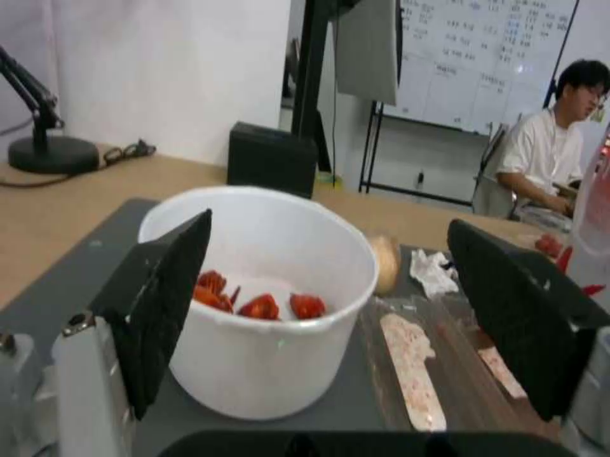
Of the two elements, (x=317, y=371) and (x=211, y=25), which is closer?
(x=317, y=371)

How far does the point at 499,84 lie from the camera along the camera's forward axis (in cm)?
280.4

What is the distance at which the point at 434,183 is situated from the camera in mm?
3198

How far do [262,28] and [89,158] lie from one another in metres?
0.426

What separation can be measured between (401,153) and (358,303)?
3044 millimetres

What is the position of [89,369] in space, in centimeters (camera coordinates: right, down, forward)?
(-4.4, 2.1, 6.3)

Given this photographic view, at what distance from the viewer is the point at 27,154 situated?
54.3 cm

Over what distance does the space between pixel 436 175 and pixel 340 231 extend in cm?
314.2

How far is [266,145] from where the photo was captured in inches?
26.73

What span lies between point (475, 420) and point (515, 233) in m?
0.676

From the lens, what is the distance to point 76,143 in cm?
63.2

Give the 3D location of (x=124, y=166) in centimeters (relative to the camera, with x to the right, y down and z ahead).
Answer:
(-38.6, -10.4, 66.3)

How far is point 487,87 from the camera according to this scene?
2.811 metres

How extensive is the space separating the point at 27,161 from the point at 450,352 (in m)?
0.709

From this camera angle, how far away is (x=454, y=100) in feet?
9.314

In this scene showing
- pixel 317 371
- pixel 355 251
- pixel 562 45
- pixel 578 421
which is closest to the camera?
pixel 578 421

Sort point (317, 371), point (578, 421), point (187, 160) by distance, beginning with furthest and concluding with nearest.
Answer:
point (187, 160), point (317, 371), point (578, 421)

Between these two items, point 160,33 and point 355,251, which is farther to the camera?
point 160,33

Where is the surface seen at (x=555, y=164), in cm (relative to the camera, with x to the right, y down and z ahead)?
(158.1, -31.1, 192.7)

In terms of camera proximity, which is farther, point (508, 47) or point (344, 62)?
point (508, 47)

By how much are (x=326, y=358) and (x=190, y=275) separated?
0.567ft

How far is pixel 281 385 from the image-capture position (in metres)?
0.241

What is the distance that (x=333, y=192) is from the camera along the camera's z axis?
806 mm
